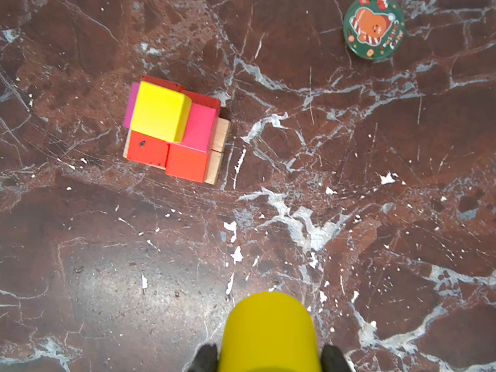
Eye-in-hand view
The round green badge at (372, 24) sits toward which compass direction, east or west, if this photo was taken with the camera level and looking south?
A) east
B) west
Answer: B) west
Looking from the camera, on which side of the yellow cube at (162, 106) would you fail to find the round green badge at (372, 24), left or right?
A) right
B) left
Answer: B) left
